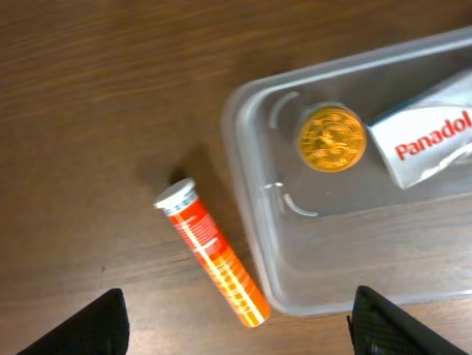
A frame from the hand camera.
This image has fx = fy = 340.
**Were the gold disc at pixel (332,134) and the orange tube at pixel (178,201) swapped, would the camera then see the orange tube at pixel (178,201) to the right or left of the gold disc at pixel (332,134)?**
Right

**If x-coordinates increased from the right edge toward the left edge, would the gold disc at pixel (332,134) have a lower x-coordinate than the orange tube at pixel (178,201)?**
Yes

